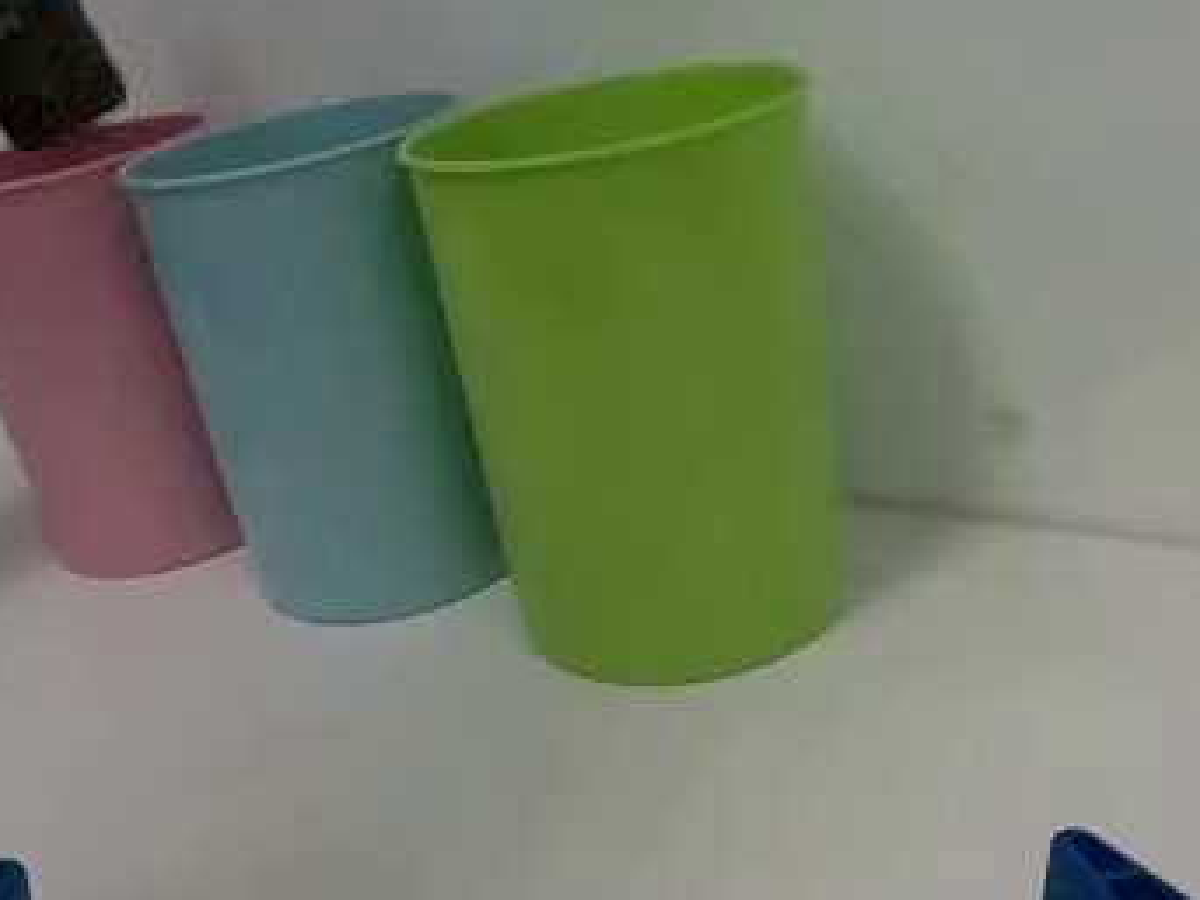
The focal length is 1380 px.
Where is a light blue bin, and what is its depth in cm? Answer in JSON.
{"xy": [302, 302], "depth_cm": 55.2}
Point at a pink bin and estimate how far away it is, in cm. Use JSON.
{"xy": [54, 281], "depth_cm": 63.5}
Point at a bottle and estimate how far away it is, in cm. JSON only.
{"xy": [19, 22], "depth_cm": 63.4}
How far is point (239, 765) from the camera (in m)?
0.543
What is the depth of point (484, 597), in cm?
63.5
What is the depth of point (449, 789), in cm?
50.6
